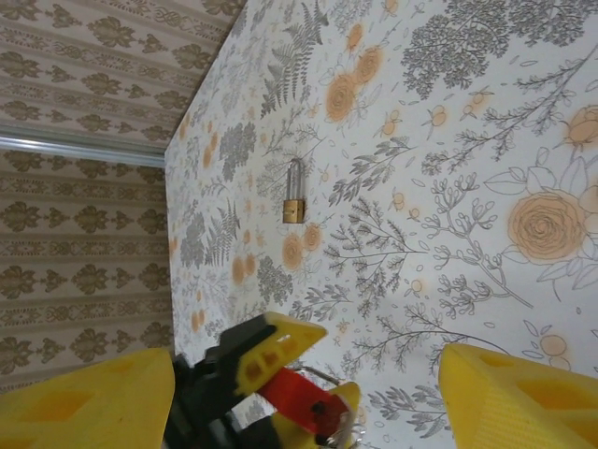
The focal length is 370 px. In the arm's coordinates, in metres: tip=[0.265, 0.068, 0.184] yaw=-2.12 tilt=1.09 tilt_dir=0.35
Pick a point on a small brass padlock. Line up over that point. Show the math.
Small brass padlock: at (293, 206)
Where the gripper would land: (578, 314)
Gap right in the image ≈ -0.248 m
Gap up in the image ≈ 0.099 m
Image right, in the arm's axes = (cos(yaw), sin(yaw)) = (cos(-2.12), sin(-2.12)) = (-0.522, -0.853)
Image up, in the arm's axes = (-sin(yaw), cos(yaw)) = (0.853, -0.522)
Move = gap right · image right + gap up · image up = -0.248 · (-0.522, -0.853) + 0.099 · (0.853, -0.522) = (0.214, 0.160) m
Target = tip + move = (0.265, 0.068) + (0.214, 0.160) = (0.479, 0.228) m
Distance to move = √(0.214² + 0.160²) = 0.267 m
Lined up already (within 0.02 m)? 0.267 ≥ 0.02, so no
